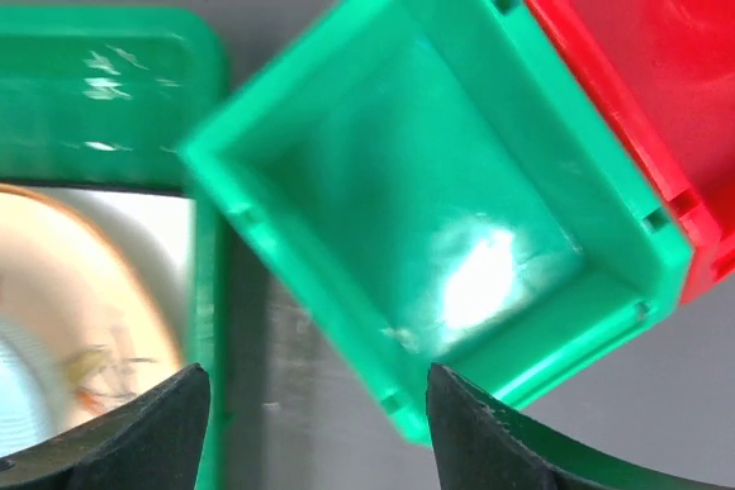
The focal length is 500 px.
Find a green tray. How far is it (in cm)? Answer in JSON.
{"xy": [418, 167], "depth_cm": 24.5}
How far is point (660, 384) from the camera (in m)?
0.258
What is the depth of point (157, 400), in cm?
10.9
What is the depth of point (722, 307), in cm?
24.7
